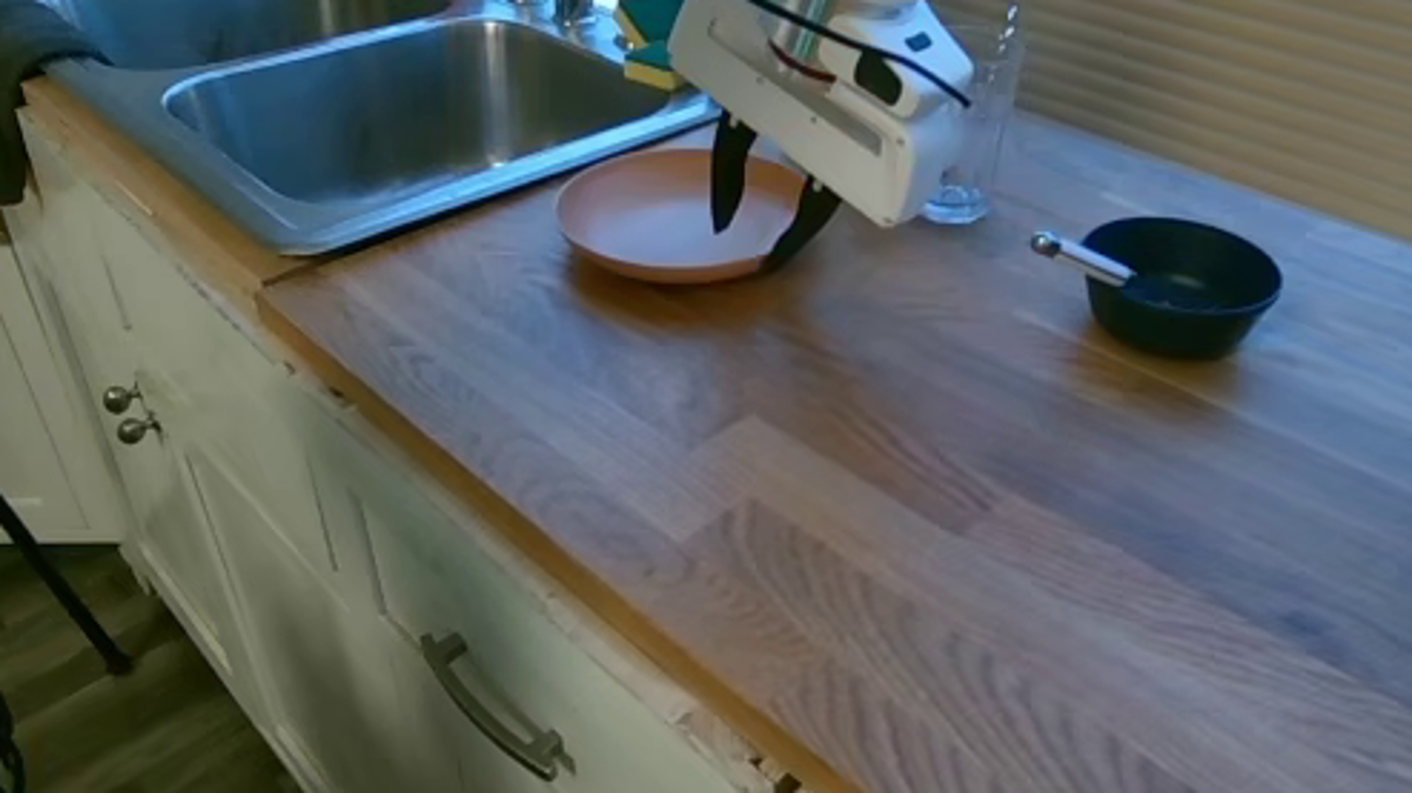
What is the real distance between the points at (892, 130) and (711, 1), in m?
0.149
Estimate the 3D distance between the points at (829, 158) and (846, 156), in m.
0.013
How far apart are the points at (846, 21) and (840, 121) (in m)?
0.071
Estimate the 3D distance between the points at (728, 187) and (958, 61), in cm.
18.6
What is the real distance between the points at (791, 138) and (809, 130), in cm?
1.5
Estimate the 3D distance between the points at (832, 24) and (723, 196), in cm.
18.0
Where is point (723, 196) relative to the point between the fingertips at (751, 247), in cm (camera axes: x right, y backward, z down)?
-1.9, 1.7, -3.4
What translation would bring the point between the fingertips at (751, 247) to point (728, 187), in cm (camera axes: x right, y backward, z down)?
-1.5, 2.3, -3.9
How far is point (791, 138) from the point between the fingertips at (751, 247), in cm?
10.9
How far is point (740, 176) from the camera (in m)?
0.754
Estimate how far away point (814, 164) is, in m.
0.687
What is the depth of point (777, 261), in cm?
75.0
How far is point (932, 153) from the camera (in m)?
0.638
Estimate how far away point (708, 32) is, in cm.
70.3
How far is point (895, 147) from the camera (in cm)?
64.0
